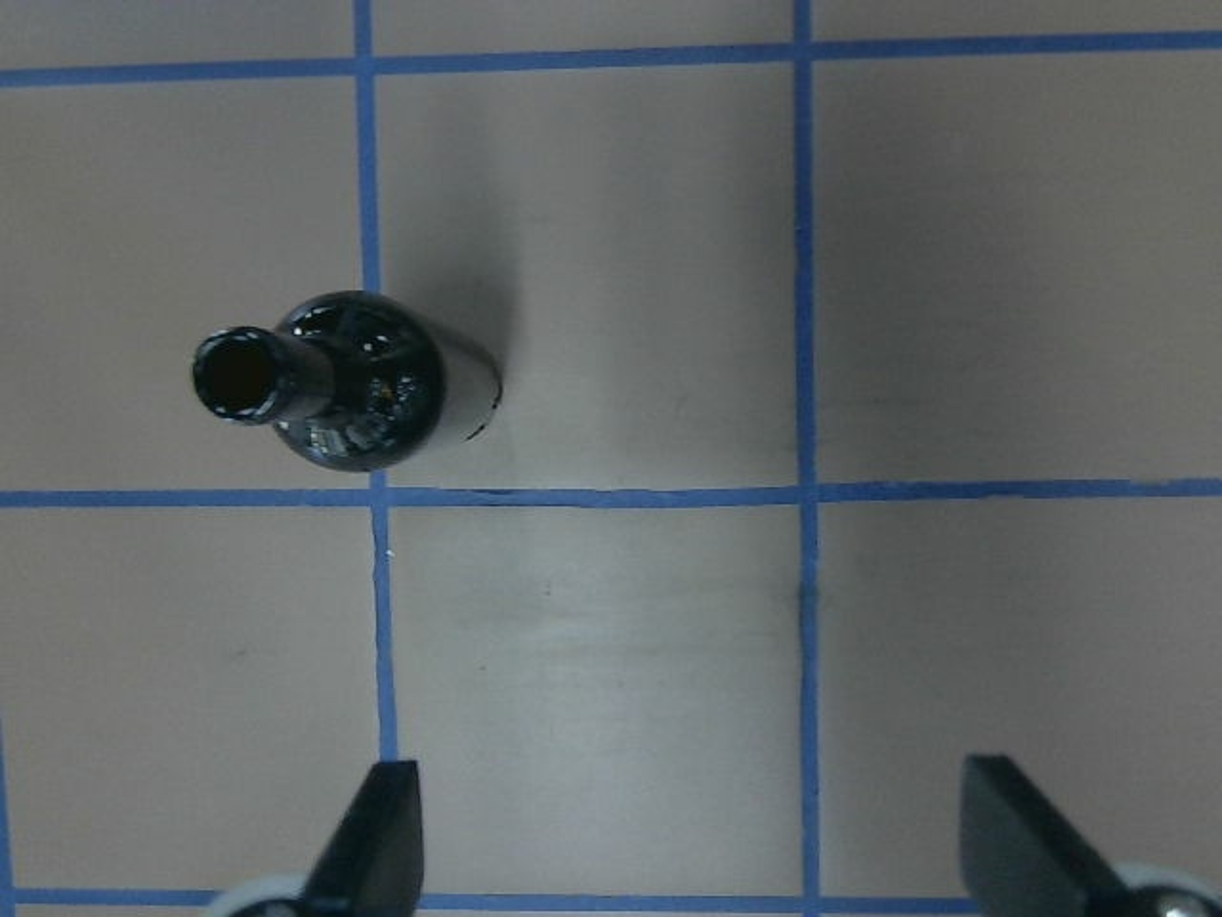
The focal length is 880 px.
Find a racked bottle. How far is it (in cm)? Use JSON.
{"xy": [358, 381], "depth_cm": 30.9}
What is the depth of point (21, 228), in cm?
50.1
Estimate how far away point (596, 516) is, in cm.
49.9
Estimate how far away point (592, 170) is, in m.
0.486
